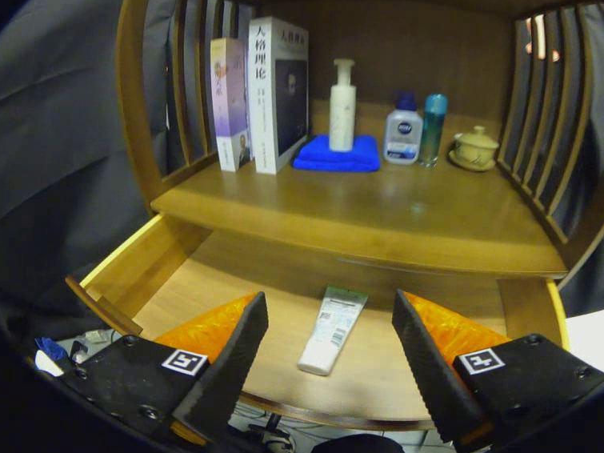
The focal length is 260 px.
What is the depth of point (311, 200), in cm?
32.3
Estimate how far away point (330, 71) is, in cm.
47.0
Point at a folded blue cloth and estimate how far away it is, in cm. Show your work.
Position in the image: (337, 156)
Endpoints: (298, 153), (378, 153)
Span in the image = 378 - 298 = 80 px
Physical span: about 12.9 cm
Distance = focal length * physical span / span in the image = 260 * 12.9 / 80 = 41.9 cm
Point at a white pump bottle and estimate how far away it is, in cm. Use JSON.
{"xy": [342, 105], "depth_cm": 40.8}
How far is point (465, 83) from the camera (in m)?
0.41
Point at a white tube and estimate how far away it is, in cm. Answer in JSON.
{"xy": [333, 330], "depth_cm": 24.0}
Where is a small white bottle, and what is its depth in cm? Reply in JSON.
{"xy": [402, 131], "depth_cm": 40.0}
